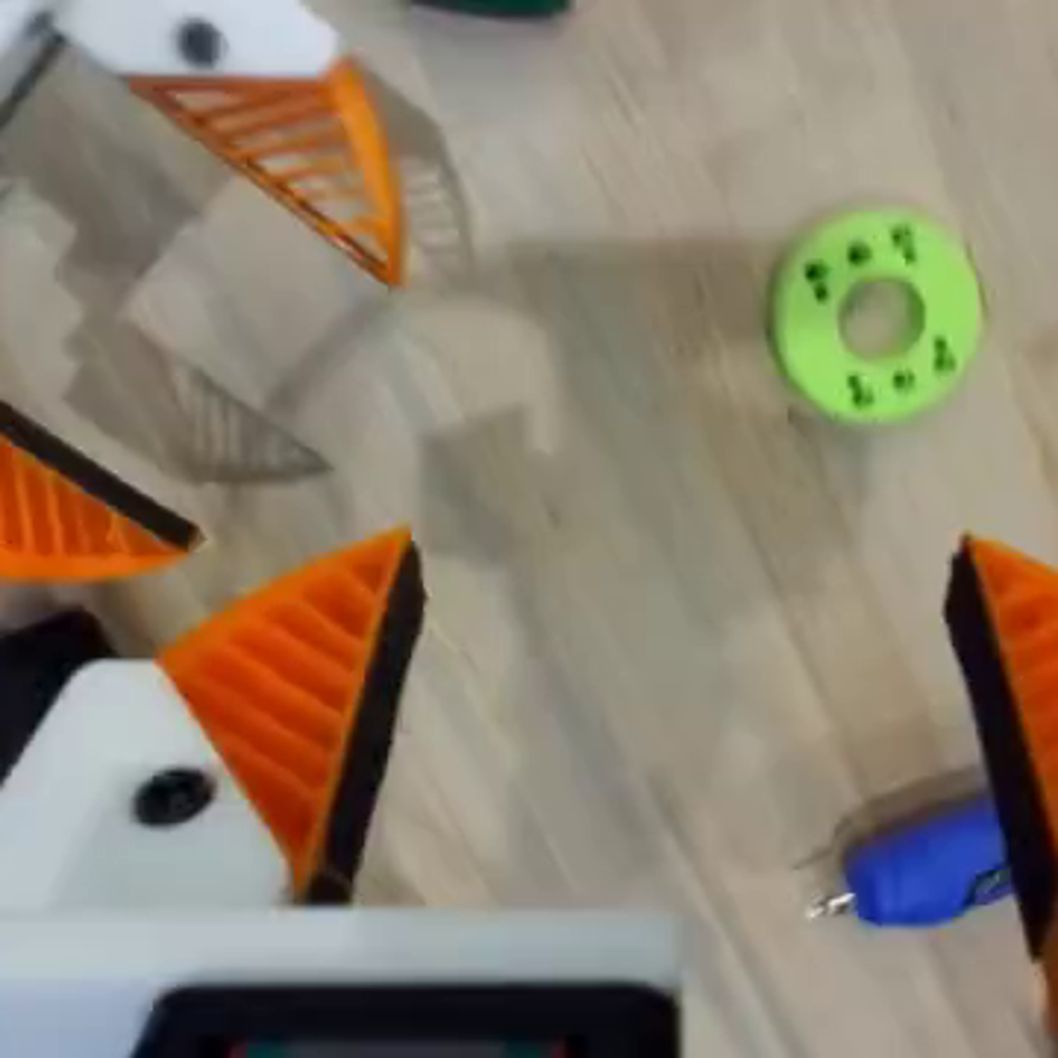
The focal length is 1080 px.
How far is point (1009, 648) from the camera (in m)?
0.17
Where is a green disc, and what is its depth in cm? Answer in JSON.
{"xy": [865, 248], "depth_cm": 44.3}
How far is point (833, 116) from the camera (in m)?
0.45
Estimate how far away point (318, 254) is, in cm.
43.6
